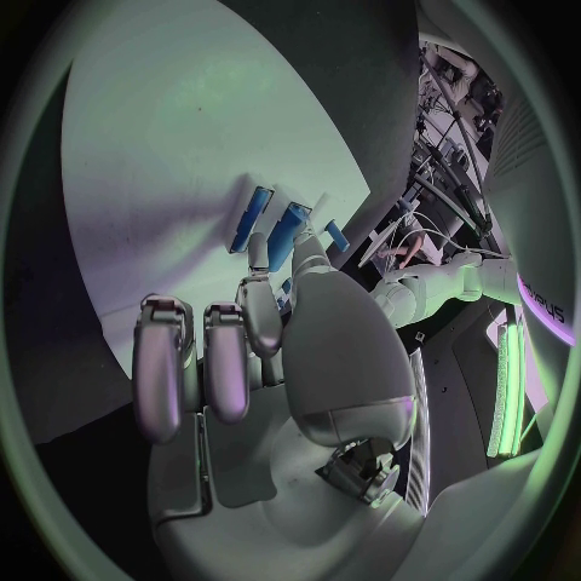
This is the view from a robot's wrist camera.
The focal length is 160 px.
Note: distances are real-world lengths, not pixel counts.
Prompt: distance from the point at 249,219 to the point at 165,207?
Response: 2.4 inches or so.

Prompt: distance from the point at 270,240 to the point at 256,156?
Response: 2.4 inches or so.

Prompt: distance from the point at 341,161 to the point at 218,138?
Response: 5.5 inches or so.

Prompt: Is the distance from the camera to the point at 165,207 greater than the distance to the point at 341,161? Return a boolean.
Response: False

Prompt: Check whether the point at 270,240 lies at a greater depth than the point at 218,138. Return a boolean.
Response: True

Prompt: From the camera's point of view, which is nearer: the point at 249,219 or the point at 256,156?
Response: The point at 256,156 is the nearer one.

